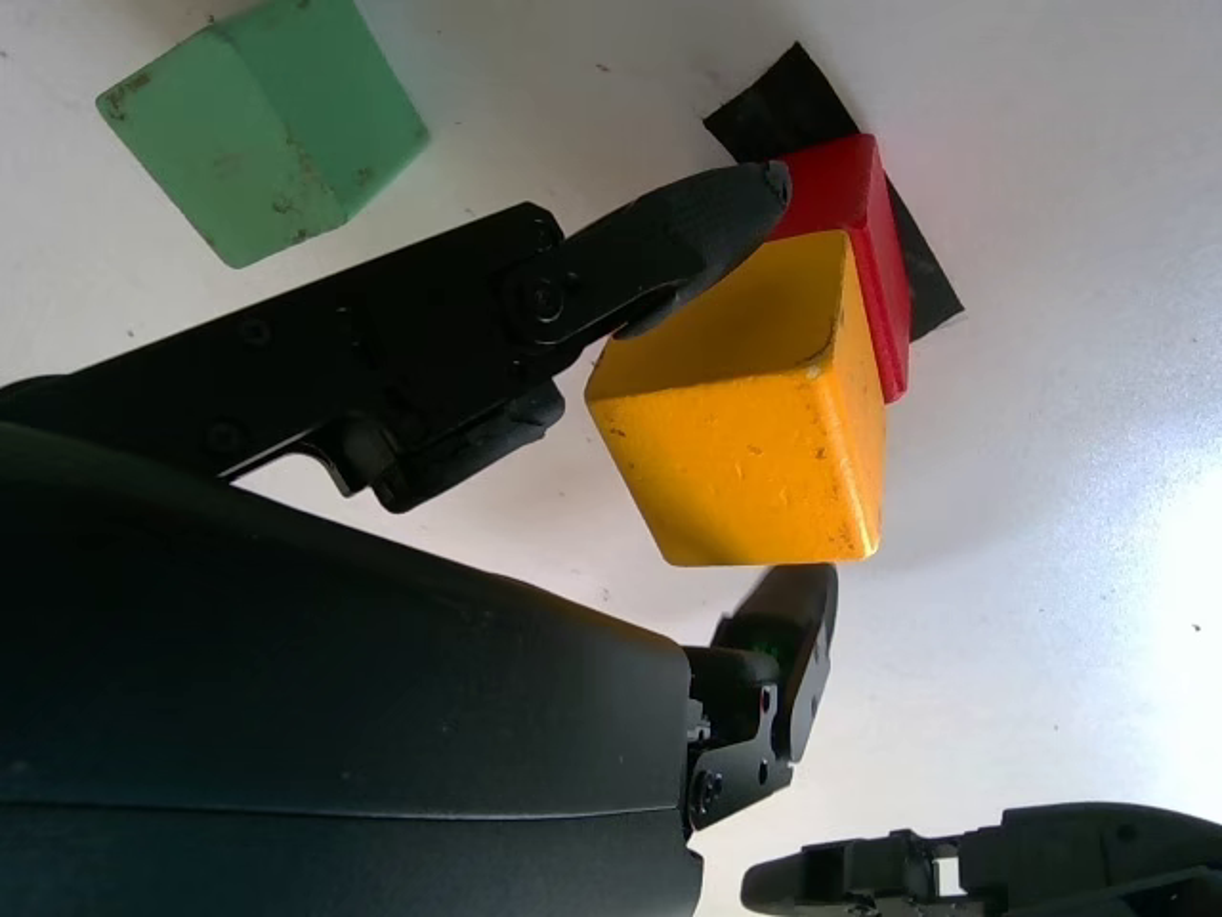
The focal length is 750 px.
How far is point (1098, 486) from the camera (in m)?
0.245
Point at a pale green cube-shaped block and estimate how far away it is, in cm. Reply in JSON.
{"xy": [262, 119], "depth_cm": 16.6}
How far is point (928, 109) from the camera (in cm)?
17.8
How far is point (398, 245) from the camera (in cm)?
24.1
